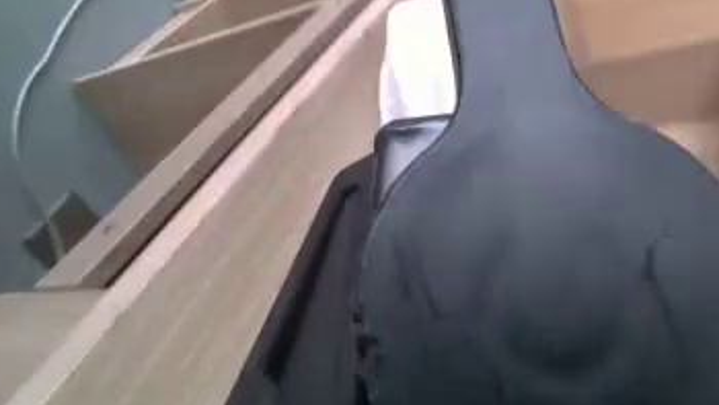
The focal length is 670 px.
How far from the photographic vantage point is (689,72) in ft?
3.164

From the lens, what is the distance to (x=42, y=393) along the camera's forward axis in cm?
32.2

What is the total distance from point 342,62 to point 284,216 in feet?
0.449

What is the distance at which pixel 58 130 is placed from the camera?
42.05 inches

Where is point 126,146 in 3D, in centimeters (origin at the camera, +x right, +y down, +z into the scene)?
(-38.7, -9.3, 117.0)

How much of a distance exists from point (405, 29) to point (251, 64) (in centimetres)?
43.8

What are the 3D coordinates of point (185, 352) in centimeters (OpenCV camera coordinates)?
(-9.6, 8.4, 38.4)

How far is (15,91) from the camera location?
3.360 ft

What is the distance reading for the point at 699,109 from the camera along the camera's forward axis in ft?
3.243

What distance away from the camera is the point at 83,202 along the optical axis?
109.0 centimetres

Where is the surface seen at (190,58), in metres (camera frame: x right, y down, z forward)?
(-0.238, -0.204, 0.985)

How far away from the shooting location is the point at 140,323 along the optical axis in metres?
0.362

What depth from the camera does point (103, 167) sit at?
3.680 feet

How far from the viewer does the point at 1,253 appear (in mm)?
979
